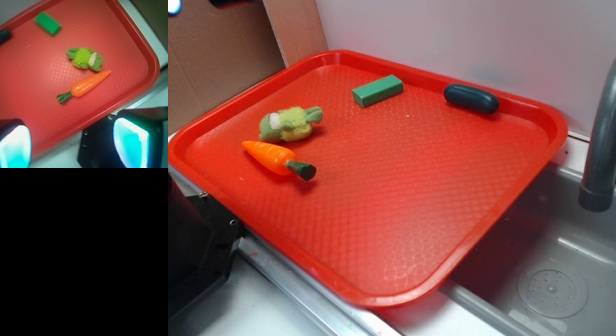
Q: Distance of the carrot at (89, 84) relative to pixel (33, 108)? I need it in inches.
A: 5.4 inches
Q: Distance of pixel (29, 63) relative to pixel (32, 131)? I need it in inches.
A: 6.1 inches
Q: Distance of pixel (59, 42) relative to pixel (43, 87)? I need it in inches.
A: 4.3 inches
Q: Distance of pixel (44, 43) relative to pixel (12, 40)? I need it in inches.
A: 3.3 inches
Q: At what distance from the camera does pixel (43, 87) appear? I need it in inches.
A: 9.9 inches
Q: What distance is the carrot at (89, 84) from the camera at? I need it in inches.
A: 9.2 inches
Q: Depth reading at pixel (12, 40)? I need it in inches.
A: 10.2 inches
